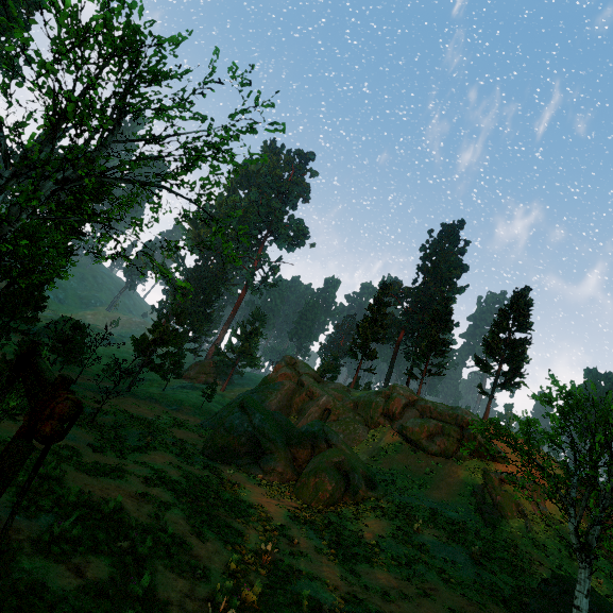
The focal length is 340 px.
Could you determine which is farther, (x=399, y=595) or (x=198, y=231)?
(x=198, y=231)

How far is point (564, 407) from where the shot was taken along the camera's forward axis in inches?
547

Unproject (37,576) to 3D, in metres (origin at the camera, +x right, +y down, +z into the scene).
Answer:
(-5.13, 5.14, 6.42)

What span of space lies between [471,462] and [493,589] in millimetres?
13160

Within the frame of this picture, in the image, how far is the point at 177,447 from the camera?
23.4m

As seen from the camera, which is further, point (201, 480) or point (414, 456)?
point (414, 456)

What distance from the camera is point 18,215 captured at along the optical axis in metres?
10.7

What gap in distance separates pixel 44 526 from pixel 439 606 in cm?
1414

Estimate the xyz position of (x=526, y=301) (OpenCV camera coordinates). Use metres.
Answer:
(24.35, -0.62, 38.52)

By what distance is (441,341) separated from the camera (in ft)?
149

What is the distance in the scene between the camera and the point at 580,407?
12444 millimetres

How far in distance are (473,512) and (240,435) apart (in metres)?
17.1

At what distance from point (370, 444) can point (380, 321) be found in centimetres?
2103

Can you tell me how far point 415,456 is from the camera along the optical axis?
96.3 feet

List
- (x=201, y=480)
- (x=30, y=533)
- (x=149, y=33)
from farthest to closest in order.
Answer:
(x=201, y=480)
(x=149, y=33)
(x=30, y=533)

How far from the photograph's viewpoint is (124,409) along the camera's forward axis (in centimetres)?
2996

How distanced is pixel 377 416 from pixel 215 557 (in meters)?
25.8

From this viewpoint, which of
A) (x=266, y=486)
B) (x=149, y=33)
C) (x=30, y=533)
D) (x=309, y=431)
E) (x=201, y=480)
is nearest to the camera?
(x=30, y=533)

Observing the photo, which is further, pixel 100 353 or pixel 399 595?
pixel 100 353

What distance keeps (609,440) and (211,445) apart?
73.5ft

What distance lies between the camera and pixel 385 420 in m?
34.2

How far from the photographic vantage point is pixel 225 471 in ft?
75.9

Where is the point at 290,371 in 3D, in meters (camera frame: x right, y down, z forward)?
(-2.12, 8.33, 43.95)
